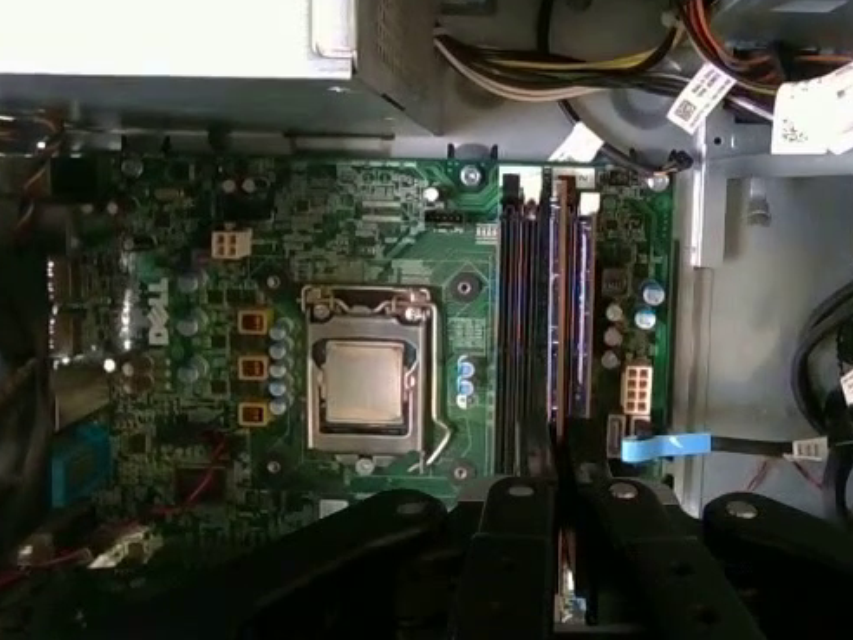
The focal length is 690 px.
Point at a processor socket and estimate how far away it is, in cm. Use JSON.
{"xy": [370, 335], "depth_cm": 26.6}
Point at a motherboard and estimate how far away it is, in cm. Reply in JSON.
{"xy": [292, 321], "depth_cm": 26.8}
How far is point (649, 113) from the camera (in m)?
0.274
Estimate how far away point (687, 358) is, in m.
0.281
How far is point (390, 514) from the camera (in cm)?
10.6
